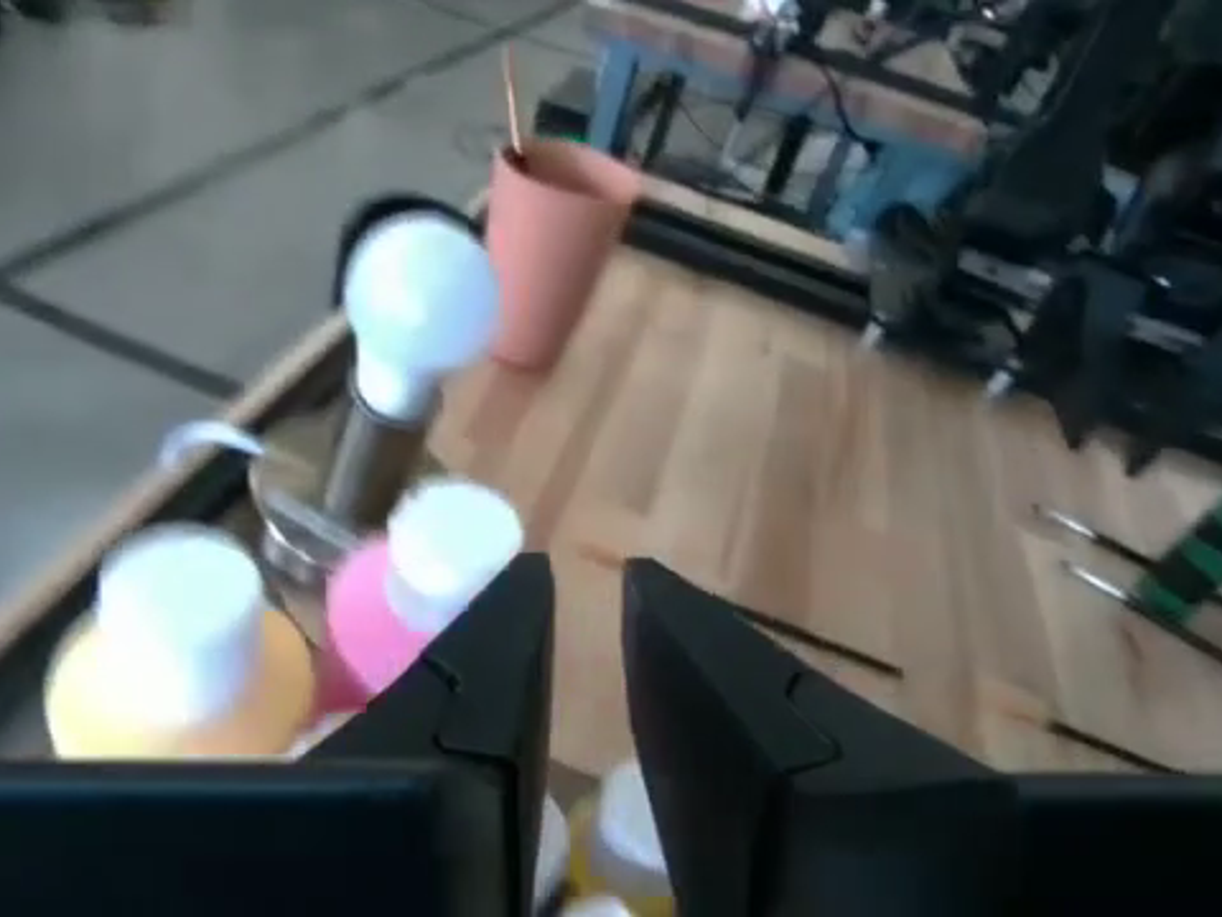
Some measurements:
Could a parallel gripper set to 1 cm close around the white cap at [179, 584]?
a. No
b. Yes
a
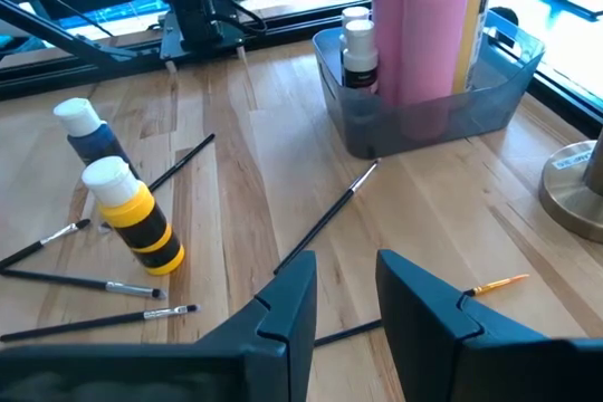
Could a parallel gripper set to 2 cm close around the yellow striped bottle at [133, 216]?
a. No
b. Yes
a
